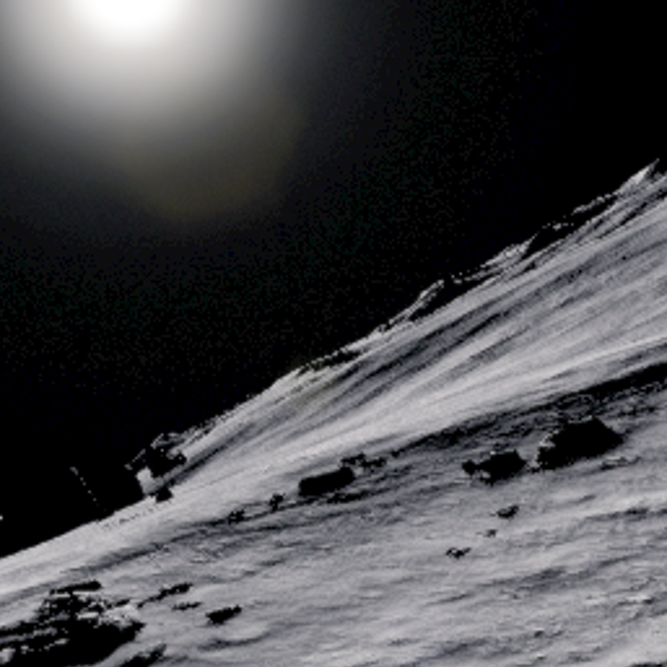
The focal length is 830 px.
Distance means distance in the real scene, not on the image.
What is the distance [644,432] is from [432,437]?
967cm

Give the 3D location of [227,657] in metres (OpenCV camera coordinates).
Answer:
(-1.80, 5.53, 13.32)

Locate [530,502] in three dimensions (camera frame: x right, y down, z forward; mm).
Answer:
(4734, 4128, 19332)

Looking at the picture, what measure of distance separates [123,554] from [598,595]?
730 inches

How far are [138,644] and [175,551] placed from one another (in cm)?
900

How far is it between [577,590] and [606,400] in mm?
17510

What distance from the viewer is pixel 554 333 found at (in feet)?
213

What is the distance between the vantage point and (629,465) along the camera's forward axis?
20.3 meters

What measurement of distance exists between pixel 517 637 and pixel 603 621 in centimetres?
117

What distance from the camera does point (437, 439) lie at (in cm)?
3057

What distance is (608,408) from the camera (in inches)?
1080

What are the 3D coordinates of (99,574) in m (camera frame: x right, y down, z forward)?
(-6.95, 7.30, 23.98)

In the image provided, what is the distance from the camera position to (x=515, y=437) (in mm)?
27380

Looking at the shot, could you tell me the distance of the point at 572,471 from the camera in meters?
21.3

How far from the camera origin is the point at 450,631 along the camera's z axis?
38.8 feet

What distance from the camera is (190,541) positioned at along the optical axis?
82.7 ft

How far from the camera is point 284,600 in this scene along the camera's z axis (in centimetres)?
1600

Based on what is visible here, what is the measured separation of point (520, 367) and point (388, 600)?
3911cm
